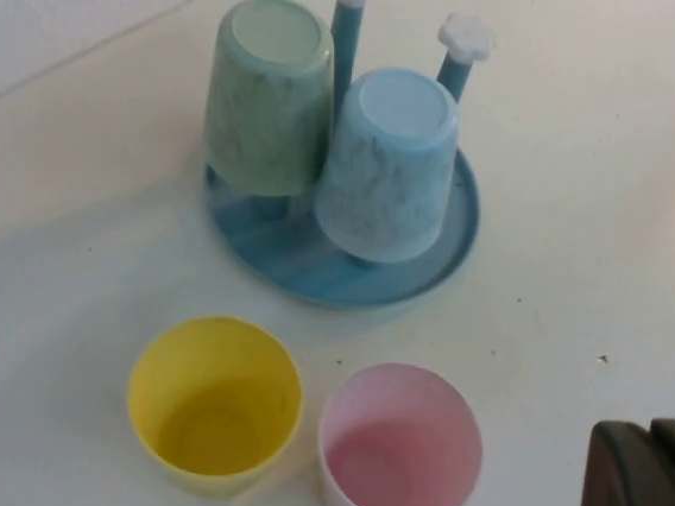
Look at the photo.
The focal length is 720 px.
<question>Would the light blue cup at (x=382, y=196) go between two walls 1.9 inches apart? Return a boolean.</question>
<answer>false</answer>
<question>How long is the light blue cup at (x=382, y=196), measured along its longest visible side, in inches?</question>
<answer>4.5</answer>
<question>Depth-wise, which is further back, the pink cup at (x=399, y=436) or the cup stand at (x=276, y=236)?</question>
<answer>cup stand</answer>
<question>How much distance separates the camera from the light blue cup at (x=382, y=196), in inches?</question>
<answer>15.6</answer>
